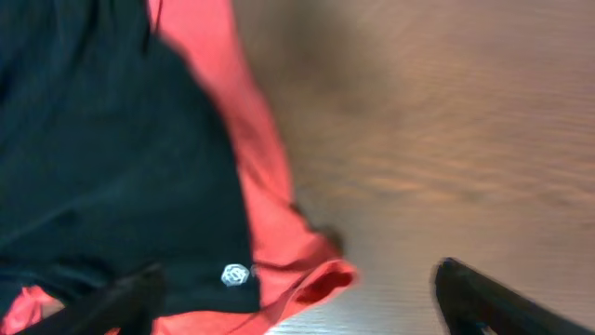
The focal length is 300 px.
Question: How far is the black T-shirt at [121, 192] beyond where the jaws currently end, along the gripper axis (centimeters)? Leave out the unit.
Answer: 14.3

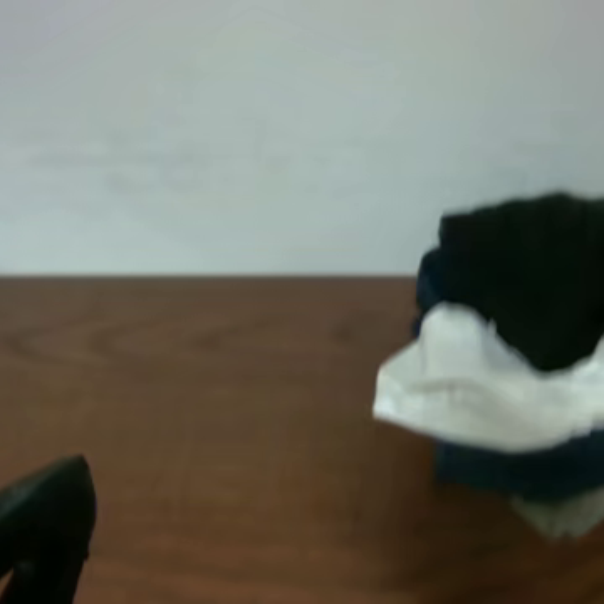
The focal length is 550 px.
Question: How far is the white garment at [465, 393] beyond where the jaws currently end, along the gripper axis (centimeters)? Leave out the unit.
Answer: 26.2

